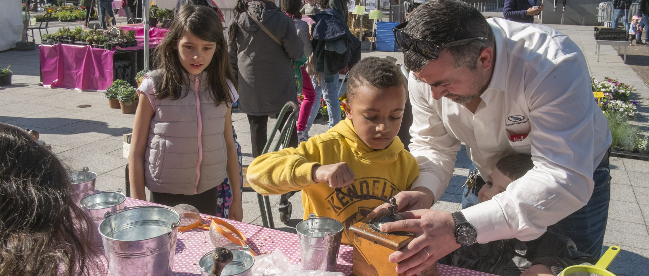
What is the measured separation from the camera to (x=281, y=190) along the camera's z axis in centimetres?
182

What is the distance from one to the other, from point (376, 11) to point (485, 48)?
1110 cm

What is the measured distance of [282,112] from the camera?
2910 mm

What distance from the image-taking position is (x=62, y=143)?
5734 millimetres

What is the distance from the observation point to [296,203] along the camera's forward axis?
424cm

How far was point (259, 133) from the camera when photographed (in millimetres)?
4312

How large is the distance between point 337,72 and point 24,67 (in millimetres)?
8854

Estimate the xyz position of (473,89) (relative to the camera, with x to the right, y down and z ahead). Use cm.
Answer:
(57, -19, 184)

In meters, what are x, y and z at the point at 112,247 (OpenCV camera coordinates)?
(-0.54, 0.28, 1.23)

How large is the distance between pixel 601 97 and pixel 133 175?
6.25m

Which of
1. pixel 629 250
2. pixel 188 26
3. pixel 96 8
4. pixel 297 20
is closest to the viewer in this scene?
pixel 188 26

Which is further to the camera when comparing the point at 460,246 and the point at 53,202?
the point at 460,246

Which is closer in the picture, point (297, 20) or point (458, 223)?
point (458, 223)

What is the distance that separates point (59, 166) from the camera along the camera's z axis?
1.02 metres

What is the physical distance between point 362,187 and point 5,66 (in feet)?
38.9

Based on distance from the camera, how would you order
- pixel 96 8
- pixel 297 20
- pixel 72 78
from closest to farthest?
pixel 297 20, pixel 72 78, pixel 96 8

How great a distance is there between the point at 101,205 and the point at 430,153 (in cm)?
141

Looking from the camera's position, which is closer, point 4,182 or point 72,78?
point 4,182

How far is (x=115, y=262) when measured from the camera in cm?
125

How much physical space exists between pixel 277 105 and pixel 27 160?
3371 millimetres

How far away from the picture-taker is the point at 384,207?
1570 millimetres

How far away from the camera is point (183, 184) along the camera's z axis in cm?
263

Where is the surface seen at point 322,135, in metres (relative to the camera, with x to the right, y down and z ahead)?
(-0.01, -0.01, 2.12)
